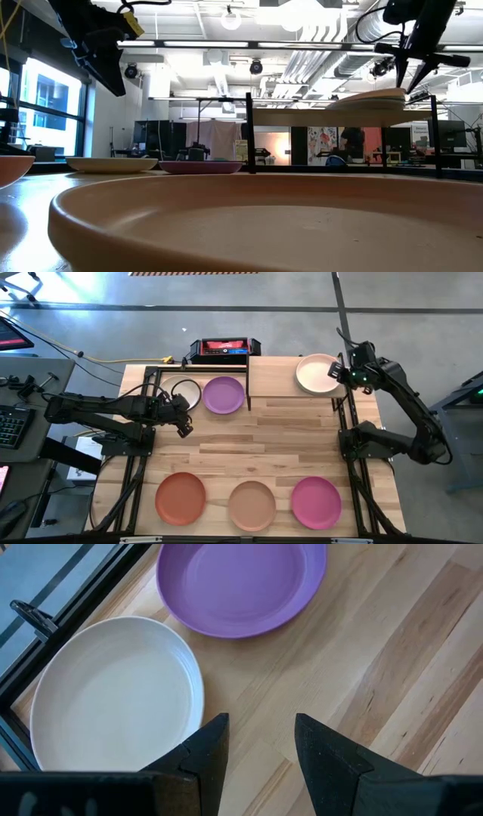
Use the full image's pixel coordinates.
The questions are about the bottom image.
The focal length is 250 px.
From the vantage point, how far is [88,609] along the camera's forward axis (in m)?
0.318

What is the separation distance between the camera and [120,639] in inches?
11.12

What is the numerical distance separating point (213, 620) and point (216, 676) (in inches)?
2.53

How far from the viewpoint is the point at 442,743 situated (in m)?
0.225

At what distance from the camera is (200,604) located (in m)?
0.291

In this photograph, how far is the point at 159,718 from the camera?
0.273 meters

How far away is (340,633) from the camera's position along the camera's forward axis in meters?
0.265

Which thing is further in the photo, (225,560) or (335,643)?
(225,560)

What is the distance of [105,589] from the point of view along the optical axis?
0.321 m

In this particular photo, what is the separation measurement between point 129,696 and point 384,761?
0.918ft

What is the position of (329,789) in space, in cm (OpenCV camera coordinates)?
(2.6, 3.3, 7.4)

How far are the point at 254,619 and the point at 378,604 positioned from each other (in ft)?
0.447

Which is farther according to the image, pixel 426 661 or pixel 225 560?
pixel 225 560

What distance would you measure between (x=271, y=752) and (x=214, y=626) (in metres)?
0.149

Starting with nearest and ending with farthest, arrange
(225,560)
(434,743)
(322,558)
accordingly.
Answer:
(434,743)
(322,558)
(225,560)

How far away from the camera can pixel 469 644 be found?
0.241 m

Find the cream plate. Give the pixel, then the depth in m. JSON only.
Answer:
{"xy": [113, 695], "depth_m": 0.289}

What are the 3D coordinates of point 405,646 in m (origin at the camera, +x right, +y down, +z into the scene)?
(0.168, -0.037, 0.251)
